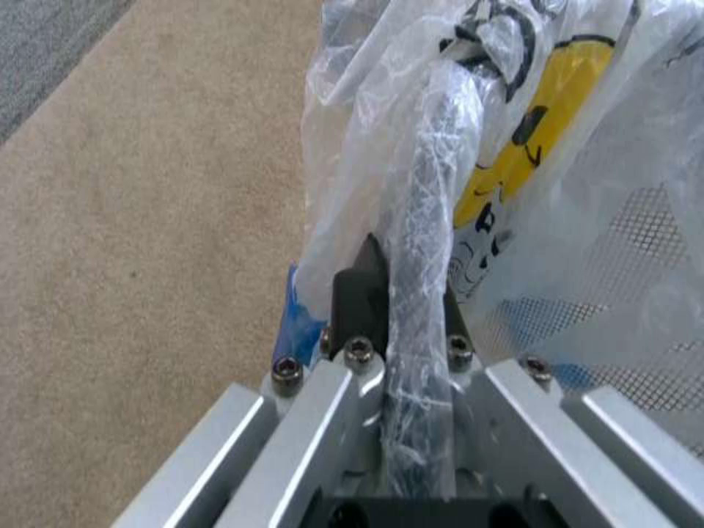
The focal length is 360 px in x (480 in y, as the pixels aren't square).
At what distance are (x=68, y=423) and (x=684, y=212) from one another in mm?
480

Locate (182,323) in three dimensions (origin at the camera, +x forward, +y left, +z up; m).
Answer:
(0.388, 0.184, -0.047)

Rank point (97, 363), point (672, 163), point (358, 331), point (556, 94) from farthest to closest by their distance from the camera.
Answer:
point (97, 363) → point (672, 163) → point (556, 94) → point (358, 331)

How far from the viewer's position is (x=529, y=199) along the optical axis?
16.9cm

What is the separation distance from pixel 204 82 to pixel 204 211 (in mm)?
155

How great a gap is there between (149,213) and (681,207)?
46.9 cm

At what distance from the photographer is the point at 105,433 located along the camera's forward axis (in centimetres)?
34.3

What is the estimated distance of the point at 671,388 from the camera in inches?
7.26

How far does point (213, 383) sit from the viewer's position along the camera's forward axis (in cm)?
37.5

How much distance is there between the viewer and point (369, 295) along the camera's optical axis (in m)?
0.11

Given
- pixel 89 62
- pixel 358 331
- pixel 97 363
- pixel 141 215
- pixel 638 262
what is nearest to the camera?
pixel 358 331

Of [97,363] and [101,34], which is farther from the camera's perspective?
[101,34]

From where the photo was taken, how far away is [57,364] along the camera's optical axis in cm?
35.6

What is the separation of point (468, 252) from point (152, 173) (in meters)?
0.41

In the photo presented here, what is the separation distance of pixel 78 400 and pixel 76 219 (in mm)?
157

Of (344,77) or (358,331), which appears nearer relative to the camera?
(358,331)

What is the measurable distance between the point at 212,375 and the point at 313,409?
1.102 feet

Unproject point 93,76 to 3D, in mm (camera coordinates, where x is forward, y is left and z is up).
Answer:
(469, 342, 188)

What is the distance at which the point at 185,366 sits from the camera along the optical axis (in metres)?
0.38

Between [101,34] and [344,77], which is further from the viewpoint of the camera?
[101,34]

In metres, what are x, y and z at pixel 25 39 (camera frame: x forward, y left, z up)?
(0.479, 0.440, 0.229)

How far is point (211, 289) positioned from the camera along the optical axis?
1.328ft

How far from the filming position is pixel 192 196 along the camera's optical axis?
437 mm
